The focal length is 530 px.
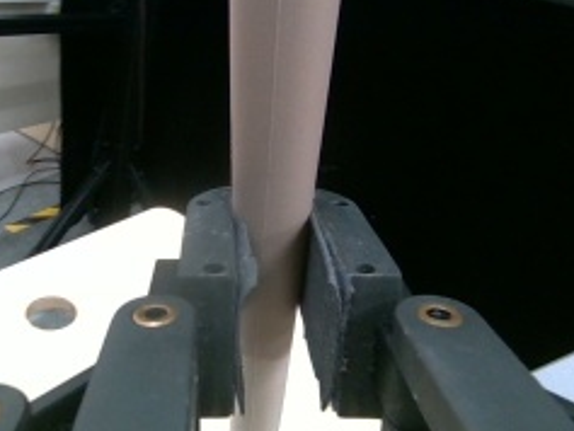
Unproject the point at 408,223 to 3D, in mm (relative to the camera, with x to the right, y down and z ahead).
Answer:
(279, 19, 1284)

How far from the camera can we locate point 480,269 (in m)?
1.237

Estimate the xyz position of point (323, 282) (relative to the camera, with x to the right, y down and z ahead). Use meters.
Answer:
(0.006, 0.011, 0.088)

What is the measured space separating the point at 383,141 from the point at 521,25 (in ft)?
1.168

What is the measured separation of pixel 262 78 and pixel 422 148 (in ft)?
3.885

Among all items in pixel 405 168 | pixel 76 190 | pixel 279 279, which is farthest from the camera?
pixel 76 190

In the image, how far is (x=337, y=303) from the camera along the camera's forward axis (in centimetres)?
8.0

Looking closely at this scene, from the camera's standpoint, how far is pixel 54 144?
6.767ft

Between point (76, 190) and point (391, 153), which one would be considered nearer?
point (391, 153)

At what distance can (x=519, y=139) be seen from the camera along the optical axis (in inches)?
44.18

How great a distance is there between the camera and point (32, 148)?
6.687 feet

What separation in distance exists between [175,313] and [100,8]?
1.475 m

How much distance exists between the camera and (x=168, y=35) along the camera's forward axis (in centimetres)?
138.9

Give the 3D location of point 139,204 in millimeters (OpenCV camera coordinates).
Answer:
(-470, -35, 1625)

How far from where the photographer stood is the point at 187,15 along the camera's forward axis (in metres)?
1.339

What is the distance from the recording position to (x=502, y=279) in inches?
48.06

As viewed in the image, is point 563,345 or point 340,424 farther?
point 563,345

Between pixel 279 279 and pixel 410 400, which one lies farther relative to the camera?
pixel 279 279

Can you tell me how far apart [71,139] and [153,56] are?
36.4 cm

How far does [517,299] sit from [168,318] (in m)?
1.264

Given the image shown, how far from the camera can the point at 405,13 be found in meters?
1.148

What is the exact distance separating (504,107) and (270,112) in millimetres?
1143

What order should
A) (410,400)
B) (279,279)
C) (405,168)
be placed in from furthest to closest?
(405,168)
(279,279)
(410,400)
